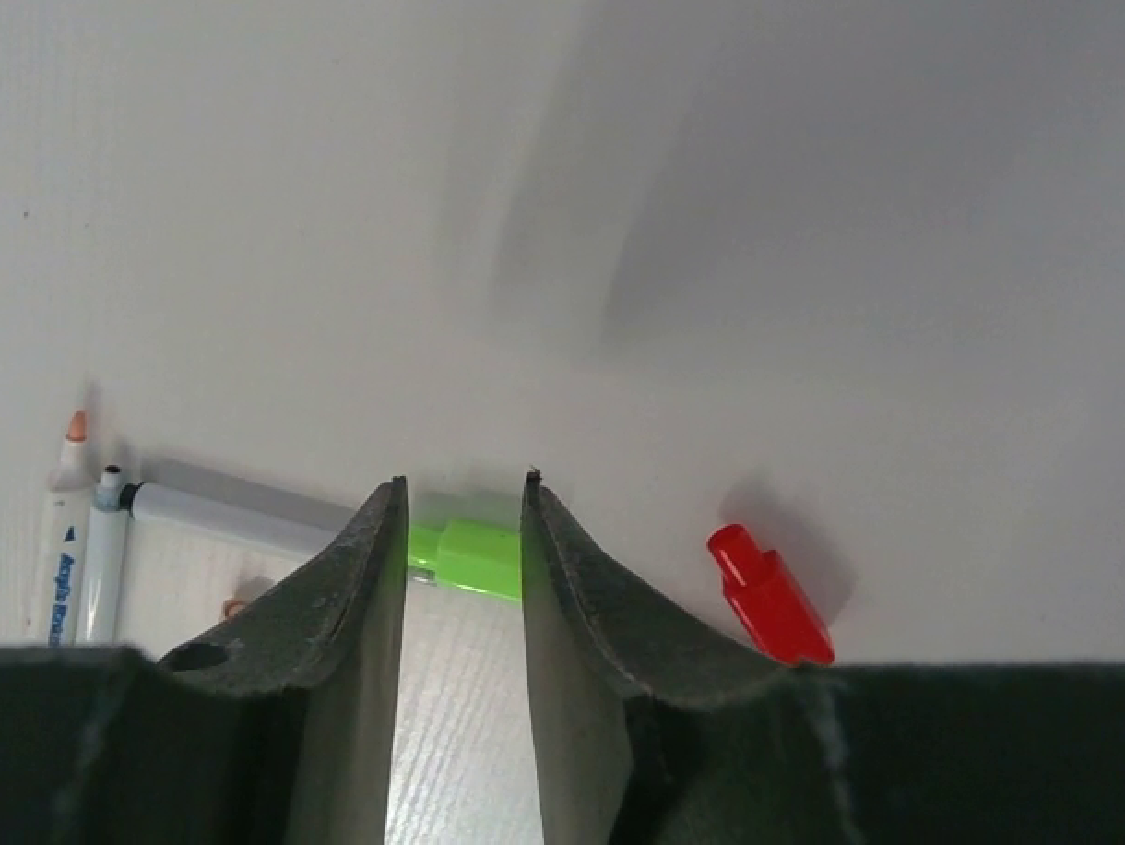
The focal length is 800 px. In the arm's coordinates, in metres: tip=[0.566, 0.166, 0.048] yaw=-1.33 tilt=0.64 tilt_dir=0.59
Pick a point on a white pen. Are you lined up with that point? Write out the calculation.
White pen: at (238, 517)
Going straight down, the gripper lands at: (499, 438)
Offset right in the picture ≈ -0.066 m
Offset up in the picture ≈ -0.026 m
Picture right, in the arm's axes = (cos(yaw), sin(yaw)) = (cos(-1.33), sin(-1.33)) = (0.238, -0.971)
Picture up, in the arm's axes = (-sin(yaw), cos(yaw)) = (0.971, 0.238)
Move = offset right × picture right + offset up × picture up = -0.066 × (0.238, -0.971) + (-0.026) × (0.971, 0.238) = (-0.041, 0.058) m
Goal = tip + move = (0.566, 0.166) + (-0.041, 0.058) = (0.525, 0.224) m
Distance to move = √((-0.041)² + 0.058²) = 0.071 m
Lined up (within 0.02 m)? 0.071 ≥ 0.02, so no
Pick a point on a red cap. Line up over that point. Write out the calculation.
Red cap: at (769, 596)
Going straight down, the gripper lands at: (499, 438)
Offset right in the picture ≈ 0.060 m
Offset up in the picture ≈ -0.027 m
Picture right, in the arm's axes = (cos(yaw), sin(yaw)) = (cos(-1.33), sin(-1.33)) = (0.238, -0.971)
Picture up, in the arm's axes = (-sin(yaw), cos(yaw)) = (0.971, 0.238)
Move = offset right × picture right + offset up × picture up = 0.060 × (0.238, -0.971) + (-0.027) × (0.971, 0.238) = (-0.012, -0.065) m
Goal = tip + move = (0.566, 0.166) + (-0.012, -0.065) = (0.554, 0.101) m
Distance to move = √((-0.012)² + (-0.065)²) = 0.066 m
Lined up already (within 0.02 m)? 0.066 ≥ 0.02, so no
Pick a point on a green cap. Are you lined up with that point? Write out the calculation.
Green cap: at (474, 558)
Going straight down, the gripper lands at: (499, 438)
Offset right in the picture ≈ -0.004 m
Offset up in the picture ≈ -0.027 m
Picture right, in the arm's axes = (cos(yaw), sin(yaw)) = (cos(-1.33), sin(-1.33)) = (0.238, -0.971)
Picture up, in the arm's axes = (-sin(yaw), cos(yaw)) = (0.971, 0.238)
Move = offset right × picture right + offset up × picture up = -0.004 × (0.238, -0.971) + (-0.027) × (0.971, 0.238) = (-0.027, -0.003) m
Goal = tip + move = (0.566, 0.166) + (-0.027, -0.003) = (0.539, 0.163) m
Distance to move = √((-0.027)² + (-0.003)²) = 0.027 m
Lined up (within 0.02 m)? 0.027 ≥ 0.02, so no
